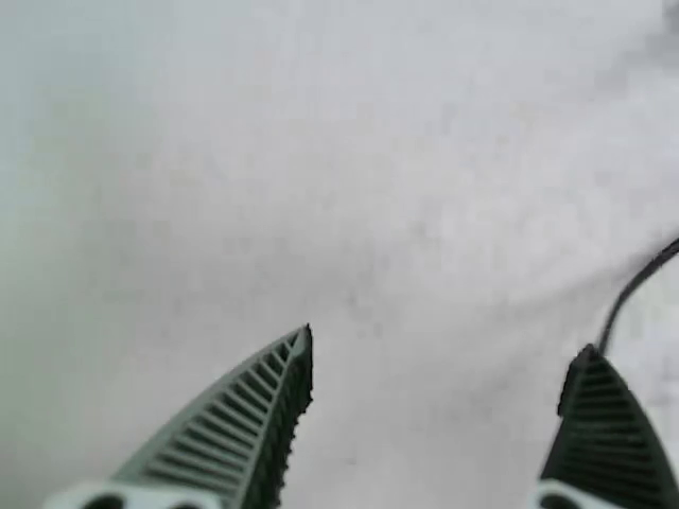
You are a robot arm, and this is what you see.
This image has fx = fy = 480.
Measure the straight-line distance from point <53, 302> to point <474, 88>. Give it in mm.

201

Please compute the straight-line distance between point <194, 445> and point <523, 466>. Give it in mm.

143

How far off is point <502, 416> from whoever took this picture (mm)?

185

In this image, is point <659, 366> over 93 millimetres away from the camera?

Yes

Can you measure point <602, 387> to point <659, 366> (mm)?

106

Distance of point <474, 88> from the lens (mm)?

204

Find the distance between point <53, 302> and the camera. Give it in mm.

205

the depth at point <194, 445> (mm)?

85

